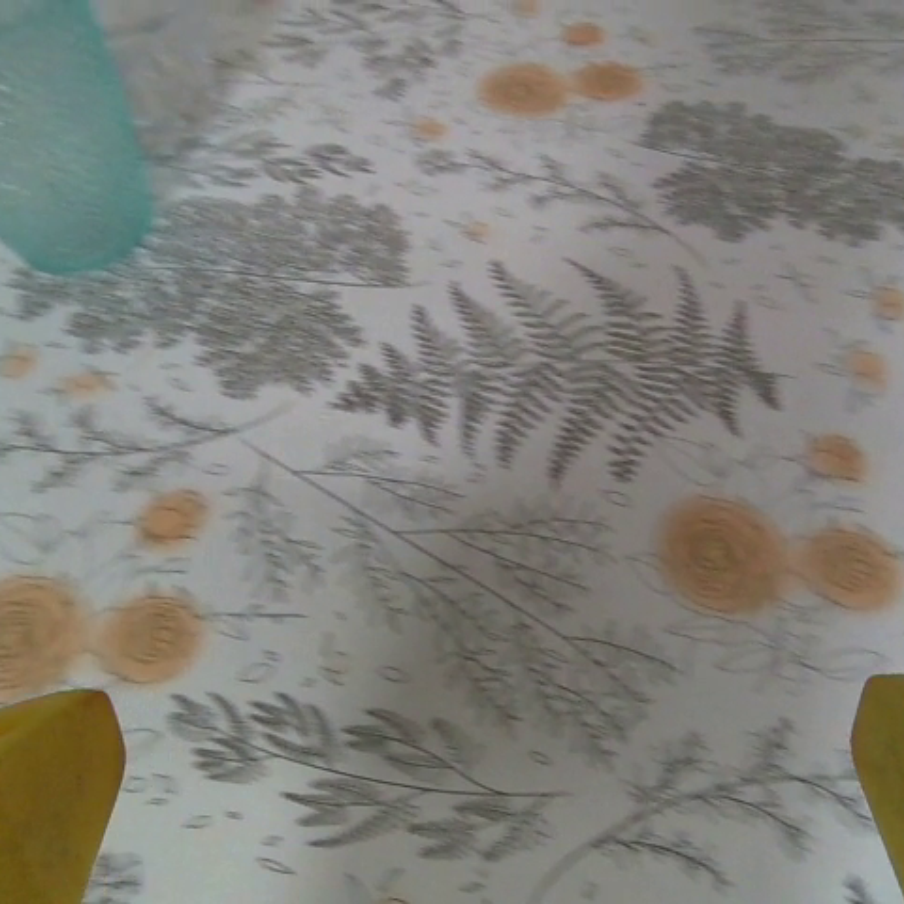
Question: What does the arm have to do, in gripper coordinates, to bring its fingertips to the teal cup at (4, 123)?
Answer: Left 14.5cm / up 6.6cm / forward 17.4cm.

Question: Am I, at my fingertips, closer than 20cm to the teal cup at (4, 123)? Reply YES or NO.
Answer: NO.

